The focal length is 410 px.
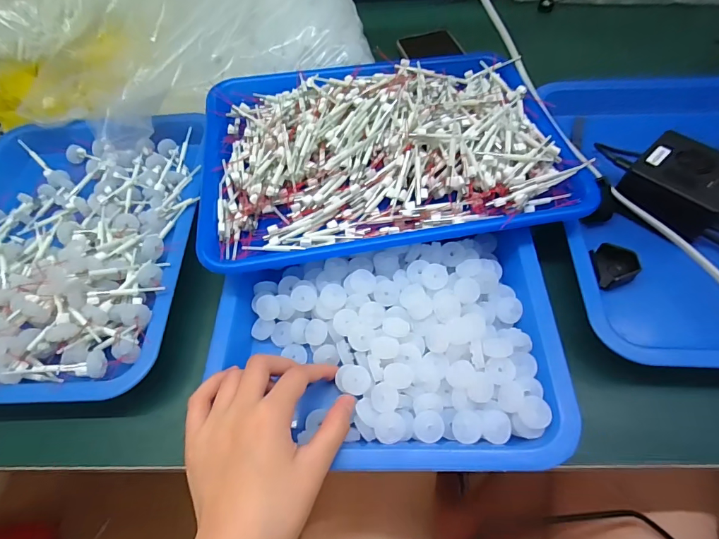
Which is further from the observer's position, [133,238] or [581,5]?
[581,5]

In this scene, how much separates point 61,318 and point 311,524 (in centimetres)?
30.5

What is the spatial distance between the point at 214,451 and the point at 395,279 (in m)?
0.180

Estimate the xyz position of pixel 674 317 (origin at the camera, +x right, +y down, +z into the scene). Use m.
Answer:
(0.266, 0.041, 0.346)

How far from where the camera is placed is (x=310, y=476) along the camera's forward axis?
0.242m

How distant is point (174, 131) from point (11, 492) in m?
0.998

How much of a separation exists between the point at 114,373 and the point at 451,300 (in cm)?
27.0

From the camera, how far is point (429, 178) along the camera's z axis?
0.358 meters

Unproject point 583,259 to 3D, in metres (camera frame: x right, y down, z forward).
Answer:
(0.183, -0.008, 0.334)

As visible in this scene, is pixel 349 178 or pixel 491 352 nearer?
pixel 491 352

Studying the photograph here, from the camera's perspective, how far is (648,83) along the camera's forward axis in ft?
1.623

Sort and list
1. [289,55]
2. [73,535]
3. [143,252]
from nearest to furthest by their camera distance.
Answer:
[143,252], [289,55], [73,535]

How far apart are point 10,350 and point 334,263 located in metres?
0.257

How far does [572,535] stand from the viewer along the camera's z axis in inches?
15.61

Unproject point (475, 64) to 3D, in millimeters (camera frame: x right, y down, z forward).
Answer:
(127, -224, 446)

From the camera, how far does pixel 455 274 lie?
334mm

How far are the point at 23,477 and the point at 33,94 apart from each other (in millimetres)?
938

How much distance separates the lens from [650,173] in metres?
0.354

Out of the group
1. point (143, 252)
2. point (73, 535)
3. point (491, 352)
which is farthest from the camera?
point (73, 535)

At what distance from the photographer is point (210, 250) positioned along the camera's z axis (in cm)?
32.4

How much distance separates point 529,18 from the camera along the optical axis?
0.613 metres

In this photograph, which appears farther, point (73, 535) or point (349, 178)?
point (73, 535)

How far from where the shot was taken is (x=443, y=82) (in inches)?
16.83
